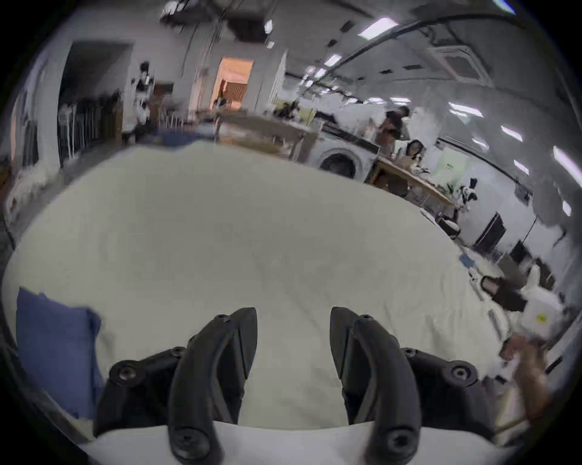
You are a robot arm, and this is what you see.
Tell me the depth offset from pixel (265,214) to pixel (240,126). 0.818 m
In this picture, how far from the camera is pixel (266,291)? 0.251 m
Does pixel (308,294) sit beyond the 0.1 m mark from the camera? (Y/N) Y
